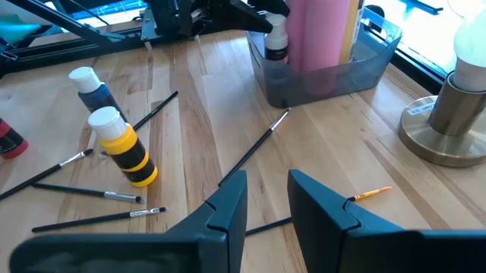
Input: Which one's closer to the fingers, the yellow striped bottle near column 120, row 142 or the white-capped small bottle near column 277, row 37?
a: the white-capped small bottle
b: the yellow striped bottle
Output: b
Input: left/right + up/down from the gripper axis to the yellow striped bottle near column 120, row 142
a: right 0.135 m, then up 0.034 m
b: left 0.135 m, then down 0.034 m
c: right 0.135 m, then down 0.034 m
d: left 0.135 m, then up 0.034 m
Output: b
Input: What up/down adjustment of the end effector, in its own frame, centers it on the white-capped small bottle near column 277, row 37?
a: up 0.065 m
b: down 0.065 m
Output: a
